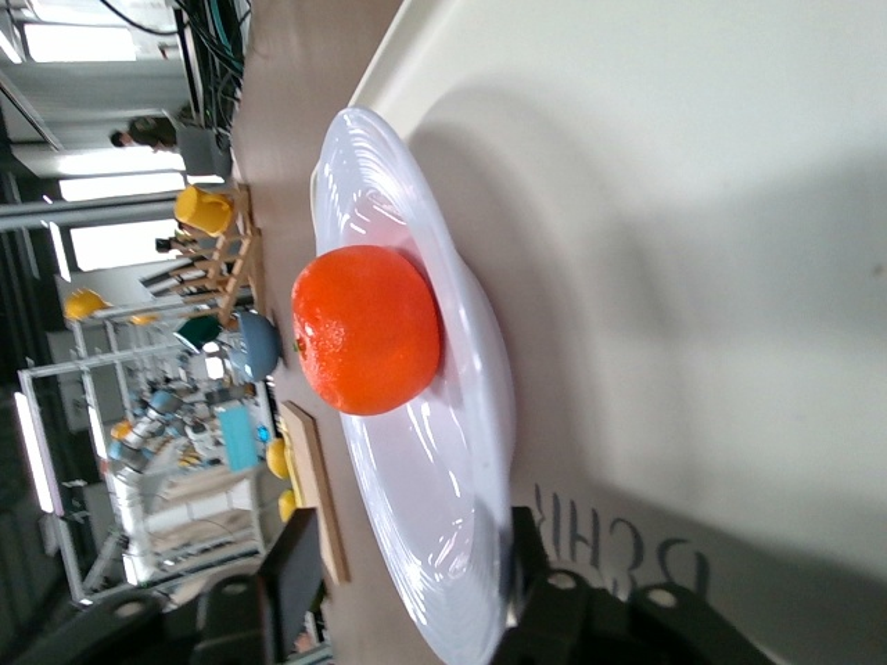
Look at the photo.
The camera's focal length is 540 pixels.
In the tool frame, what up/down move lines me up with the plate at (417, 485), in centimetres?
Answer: For the arm to point straight at the plate at (417, 485), its up/down shift in the tool frame is 3.1 cm down.
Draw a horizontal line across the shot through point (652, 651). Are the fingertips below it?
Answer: No.
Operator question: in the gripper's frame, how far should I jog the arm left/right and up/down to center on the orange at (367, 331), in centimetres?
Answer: To center the orange at (367, 331) on the tool axis, the gripper moves 2.0 cm to the left and 5.5 cm up.
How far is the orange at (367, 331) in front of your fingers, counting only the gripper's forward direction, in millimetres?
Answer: Around 53 mm to go.
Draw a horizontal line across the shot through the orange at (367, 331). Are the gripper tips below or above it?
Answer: The gripper tips appear below the orange at (367, 331) in the shot.
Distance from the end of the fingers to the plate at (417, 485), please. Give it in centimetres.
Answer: It's 11.6 cm.
